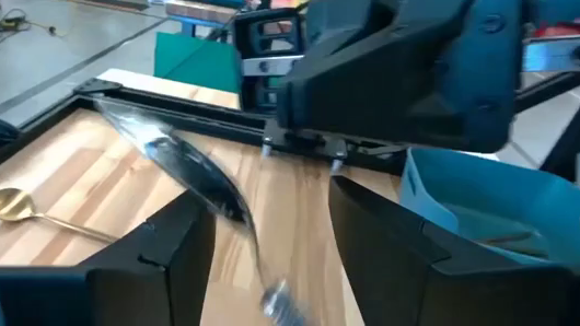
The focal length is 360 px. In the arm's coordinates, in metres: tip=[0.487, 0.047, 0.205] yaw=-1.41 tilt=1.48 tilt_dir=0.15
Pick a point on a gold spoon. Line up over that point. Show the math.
Gold spoon: at (12, 206)
Where the gripper would land: (276, 193)
Gap right in the image ~ -0.222 m
Gap up in the image ~ 0.197 m (measured in the arm's xy plane; from this camera angle, the point appears below the landing spot)
Image right, in the arm's axes = (cos(yaw), sin(yaw)) = (cos(-1.41), sin(-1.41)) = (0.160, -0.987)
Image up, in the arm's axes = (-sin(yaw), cos(yaw)) = (0.987, 0.160)
Move = gap right * image right + gap up * image up = -0.222 * (0.160, -0.987) + 0.197 * (0.987, 0.160) = (0.159, 0.251) m
New position = tip + move = (0.487, 0.047) + (0.159, 0.251) = (0.646, 0.298) m
Distance to move = sqrt(0.159**2 + 0.251**2) = 0.297 m
Lined up to begin with (within 0.02 m)? 0.297 >= 0.02, so no
